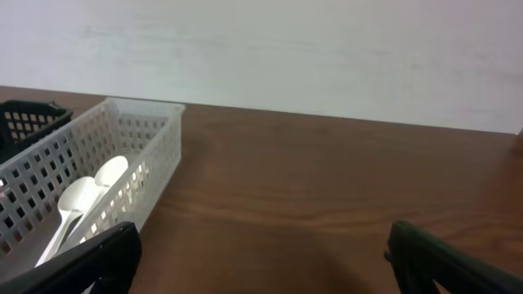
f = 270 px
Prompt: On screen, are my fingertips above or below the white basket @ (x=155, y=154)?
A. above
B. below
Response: B

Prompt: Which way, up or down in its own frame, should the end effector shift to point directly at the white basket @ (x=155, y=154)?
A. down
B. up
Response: A

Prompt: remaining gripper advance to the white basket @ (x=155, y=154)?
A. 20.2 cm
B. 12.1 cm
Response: A

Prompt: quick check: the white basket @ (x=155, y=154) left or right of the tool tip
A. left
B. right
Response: A

